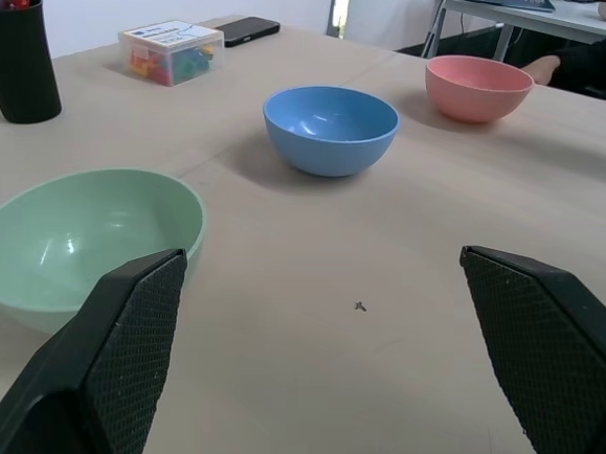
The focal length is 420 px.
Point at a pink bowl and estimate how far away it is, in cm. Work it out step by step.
Location: (473, 90)
Endpoints: (426, 83), (524, 98)
Apparent size = √((524 - 426)² + (98 - 83)²) = 99 px
Actual size ≈ 11.5 cm
Depth = focal length × actual size / apparent size = 420 × 11.5 / 99 = 48.8 cm
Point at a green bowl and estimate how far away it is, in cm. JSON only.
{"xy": [41, 252], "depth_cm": 28.5}
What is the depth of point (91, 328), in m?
0.064
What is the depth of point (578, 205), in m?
0.384
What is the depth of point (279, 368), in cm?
24.1
